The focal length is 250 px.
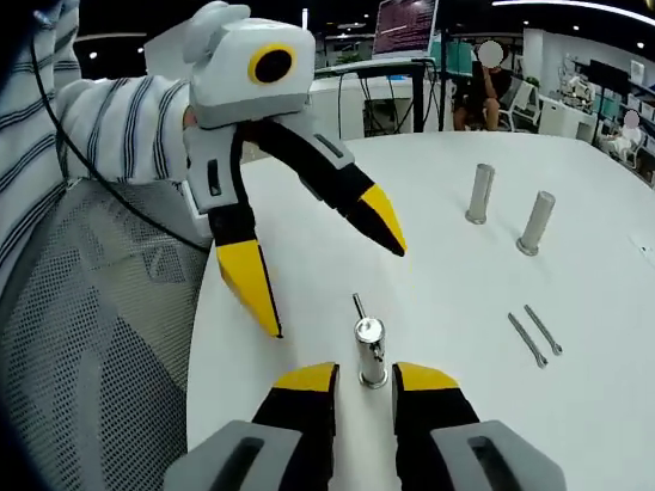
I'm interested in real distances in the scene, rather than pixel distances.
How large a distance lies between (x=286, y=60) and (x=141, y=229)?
0.212 metres

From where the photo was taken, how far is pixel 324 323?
183 mm

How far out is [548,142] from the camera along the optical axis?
0.461 meters

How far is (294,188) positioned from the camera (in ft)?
1.187

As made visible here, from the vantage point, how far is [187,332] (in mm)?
213

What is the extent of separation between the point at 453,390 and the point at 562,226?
296 mm

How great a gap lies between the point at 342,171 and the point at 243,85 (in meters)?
0.084

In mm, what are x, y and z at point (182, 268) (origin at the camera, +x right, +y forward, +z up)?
(-160, 244, -23)

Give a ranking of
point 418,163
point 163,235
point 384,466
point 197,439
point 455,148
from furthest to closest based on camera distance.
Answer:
1. point 455,148
2. point 418,163
3. point 163,235
4. point 197,439
5. point 384,466

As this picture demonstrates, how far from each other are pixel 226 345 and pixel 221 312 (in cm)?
3.6

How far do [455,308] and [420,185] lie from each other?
0.199 meters

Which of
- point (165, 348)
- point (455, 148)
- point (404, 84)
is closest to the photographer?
point (165, 348)

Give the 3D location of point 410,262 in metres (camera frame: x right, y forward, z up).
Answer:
(0.073, 0.216, -0.015)

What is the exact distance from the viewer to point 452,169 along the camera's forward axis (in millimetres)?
350

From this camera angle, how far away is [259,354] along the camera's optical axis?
6.69 inches

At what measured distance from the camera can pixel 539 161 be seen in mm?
362

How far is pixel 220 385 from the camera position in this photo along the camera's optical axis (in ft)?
0.498

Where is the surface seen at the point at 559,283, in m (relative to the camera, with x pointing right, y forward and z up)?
(0.215, 0.160, -0.034)

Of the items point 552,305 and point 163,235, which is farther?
point 163,235

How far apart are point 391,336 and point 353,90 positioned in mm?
1827

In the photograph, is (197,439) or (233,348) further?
(233,348)

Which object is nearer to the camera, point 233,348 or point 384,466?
point 384,466

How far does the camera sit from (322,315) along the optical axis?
7.42 inches
